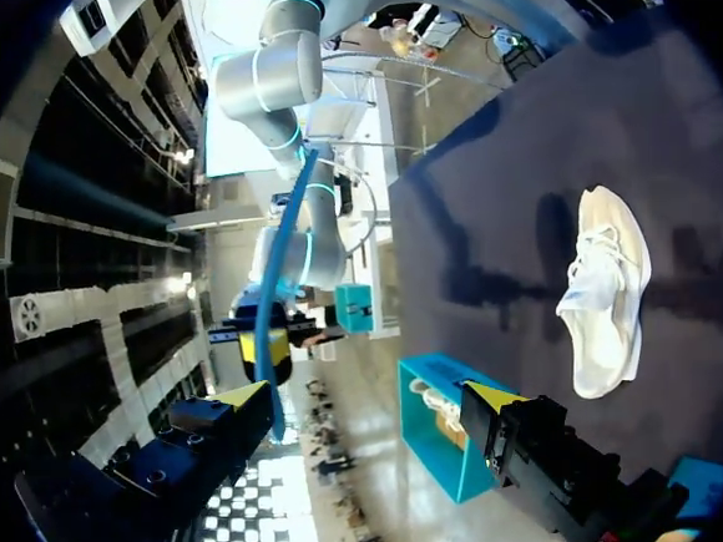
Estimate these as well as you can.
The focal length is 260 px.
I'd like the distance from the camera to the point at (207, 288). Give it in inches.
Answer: About 241.7 in
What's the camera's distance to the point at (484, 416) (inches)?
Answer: About 3.0 in
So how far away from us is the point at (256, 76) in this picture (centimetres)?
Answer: About 29.2 cm
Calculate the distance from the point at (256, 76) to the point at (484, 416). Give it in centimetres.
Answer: About 45.5 cm
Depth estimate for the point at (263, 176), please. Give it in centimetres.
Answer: About 496.7 cm
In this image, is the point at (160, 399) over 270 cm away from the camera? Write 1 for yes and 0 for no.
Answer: 1
